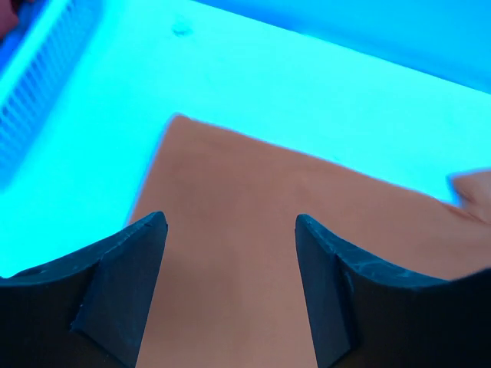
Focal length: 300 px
How far must I push the gripper forward so the fingertips line up with the orange cloth located at 231,192?
The orange cloth located at 231,192: 13 centimetres.
